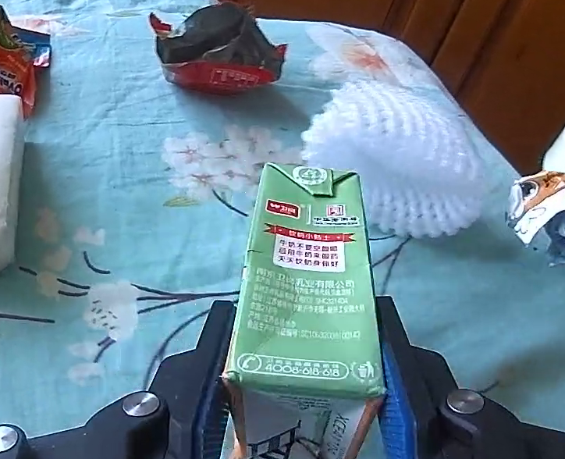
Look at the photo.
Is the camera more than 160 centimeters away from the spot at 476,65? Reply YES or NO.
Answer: NO
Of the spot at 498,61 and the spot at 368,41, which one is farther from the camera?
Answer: the spot at 498,61
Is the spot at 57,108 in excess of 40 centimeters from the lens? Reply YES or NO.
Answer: NO
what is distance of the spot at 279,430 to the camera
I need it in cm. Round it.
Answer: 10 centimeters
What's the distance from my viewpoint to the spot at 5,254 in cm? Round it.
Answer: 17 centimeters
